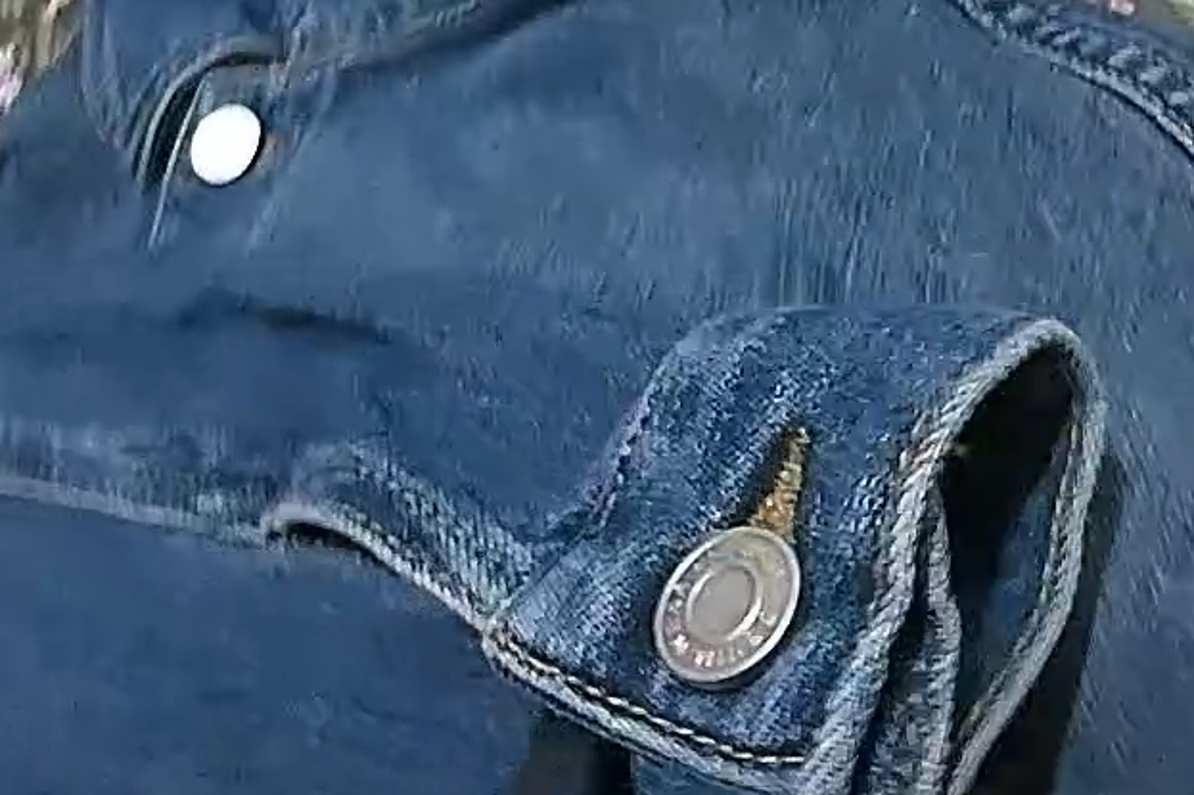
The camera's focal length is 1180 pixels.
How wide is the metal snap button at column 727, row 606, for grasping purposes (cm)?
Just about 1.7 centimeters.
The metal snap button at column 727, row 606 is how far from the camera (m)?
Somewhere near 0.111 meters.
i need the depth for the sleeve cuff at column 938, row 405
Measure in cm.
It's about 10.9 centimeters away.
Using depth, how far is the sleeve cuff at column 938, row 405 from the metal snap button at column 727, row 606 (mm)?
roughly 27 millimeters
